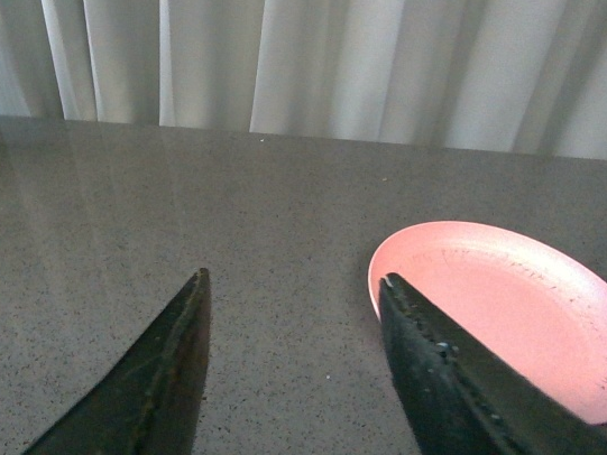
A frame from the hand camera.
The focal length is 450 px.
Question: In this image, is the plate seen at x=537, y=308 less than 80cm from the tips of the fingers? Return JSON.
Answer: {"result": true}

